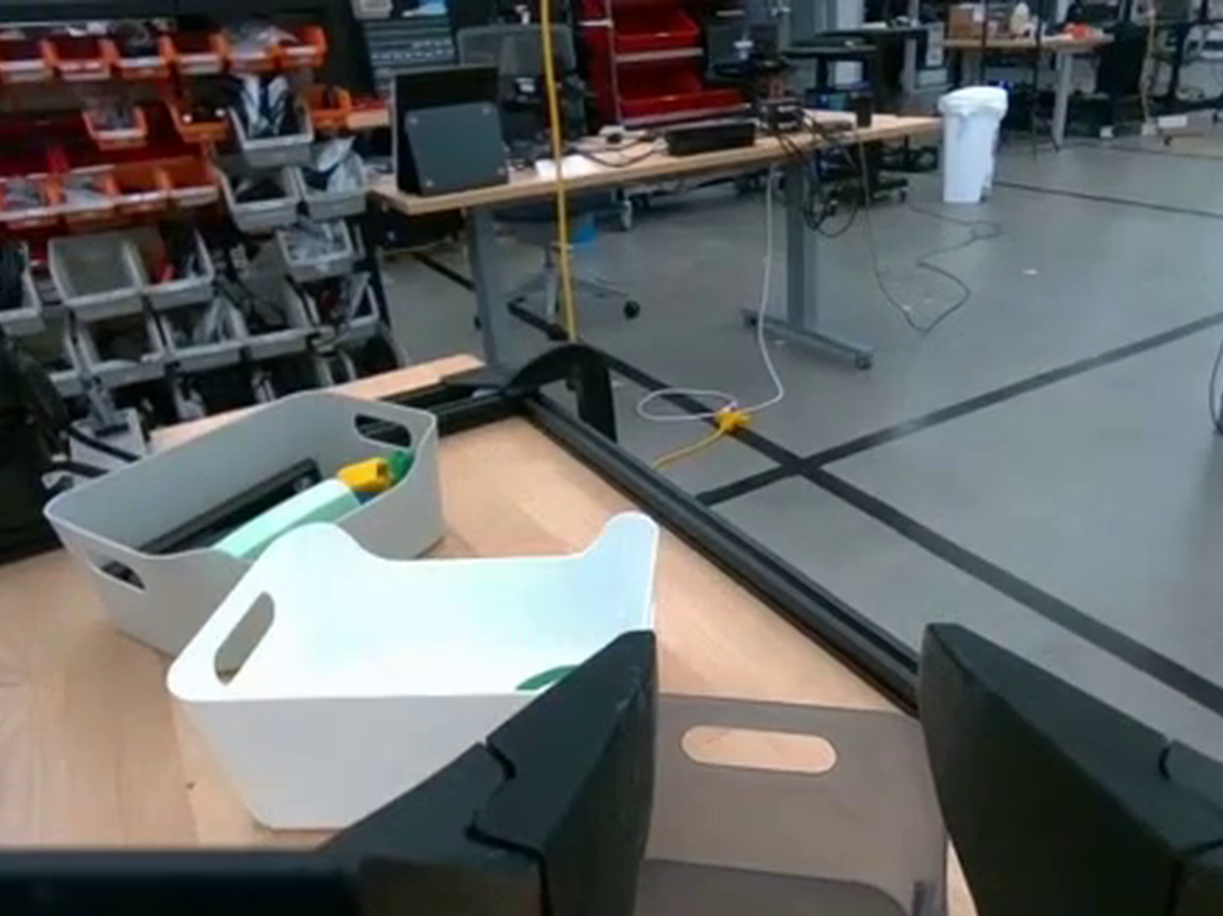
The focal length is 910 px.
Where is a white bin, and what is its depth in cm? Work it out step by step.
Position in the image: (970, 107)
Edge pixels: (973, 87), (973, 202)
Span in pixels = 202 - 87 = 115 px
True span ≈ 60.6 cm
Depth = focal length × true span / span in pixels = 910 × 60.6 / 115 = 479.5 cm
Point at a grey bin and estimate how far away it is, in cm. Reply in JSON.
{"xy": [166, 590], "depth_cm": 46.3}
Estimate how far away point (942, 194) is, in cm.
535.1
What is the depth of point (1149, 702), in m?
1.63
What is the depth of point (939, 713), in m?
0.10
